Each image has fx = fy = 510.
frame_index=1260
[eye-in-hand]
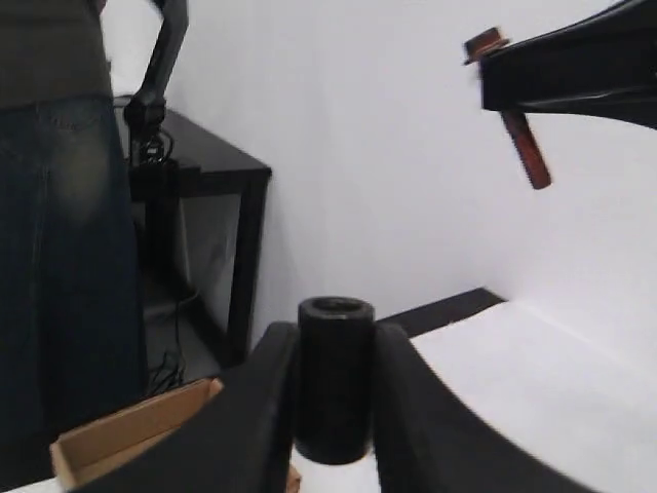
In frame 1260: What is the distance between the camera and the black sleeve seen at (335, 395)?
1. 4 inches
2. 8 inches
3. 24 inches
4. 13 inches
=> 1
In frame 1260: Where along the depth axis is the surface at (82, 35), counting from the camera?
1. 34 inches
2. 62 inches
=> 1
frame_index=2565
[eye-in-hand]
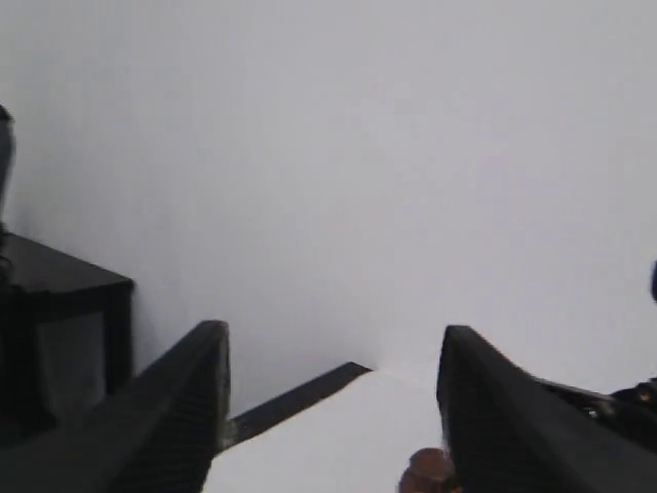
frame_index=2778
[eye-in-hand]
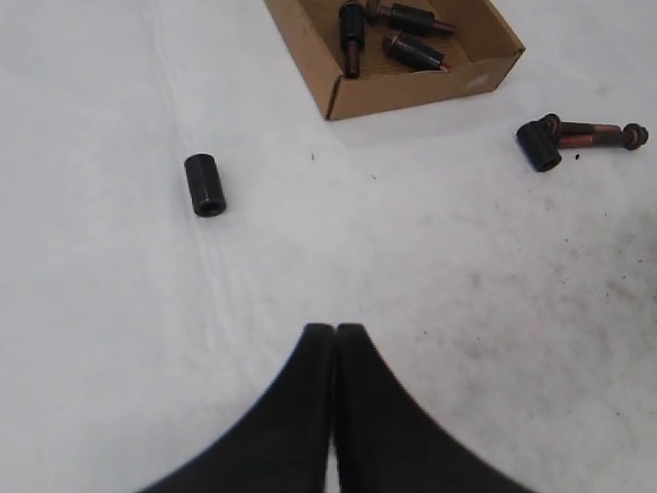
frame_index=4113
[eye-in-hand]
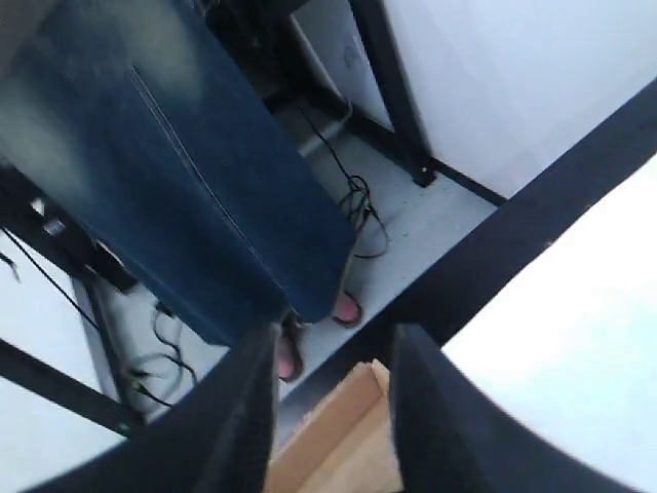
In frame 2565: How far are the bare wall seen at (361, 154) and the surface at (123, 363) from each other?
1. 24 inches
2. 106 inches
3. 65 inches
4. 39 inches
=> 4
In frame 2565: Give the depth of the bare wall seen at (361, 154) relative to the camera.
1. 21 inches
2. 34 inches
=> 2
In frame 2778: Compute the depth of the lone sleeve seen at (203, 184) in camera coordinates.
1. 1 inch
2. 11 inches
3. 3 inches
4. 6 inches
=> 2
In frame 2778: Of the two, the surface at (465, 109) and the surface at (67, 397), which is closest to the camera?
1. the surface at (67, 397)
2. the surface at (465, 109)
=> 1
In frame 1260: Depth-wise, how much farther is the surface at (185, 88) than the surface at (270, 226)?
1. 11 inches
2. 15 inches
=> 2
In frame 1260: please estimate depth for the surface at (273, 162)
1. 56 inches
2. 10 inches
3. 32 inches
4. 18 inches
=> 1
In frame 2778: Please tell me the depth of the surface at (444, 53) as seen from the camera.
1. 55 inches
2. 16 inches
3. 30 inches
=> 2
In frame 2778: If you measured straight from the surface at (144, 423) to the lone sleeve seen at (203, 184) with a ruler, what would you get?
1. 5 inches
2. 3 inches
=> 1
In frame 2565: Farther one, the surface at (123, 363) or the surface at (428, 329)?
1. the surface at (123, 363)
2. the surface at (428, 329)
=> 1
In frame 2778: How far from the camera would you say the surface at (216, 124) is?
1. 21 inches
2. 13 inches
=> 2
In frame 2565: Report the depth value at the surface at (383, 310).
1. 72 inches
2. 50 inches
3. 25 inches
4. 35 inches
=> 4
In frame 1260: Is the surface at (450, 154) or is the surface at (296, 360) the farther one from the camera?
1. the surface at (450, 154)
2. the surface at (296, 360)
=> 1
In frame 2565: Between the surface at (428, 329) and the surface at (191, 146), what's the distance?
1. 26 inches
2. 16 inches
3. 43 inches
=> 1
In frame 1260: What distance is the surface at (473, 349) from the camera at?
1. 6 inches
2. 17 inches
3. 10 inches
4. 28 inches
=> 4
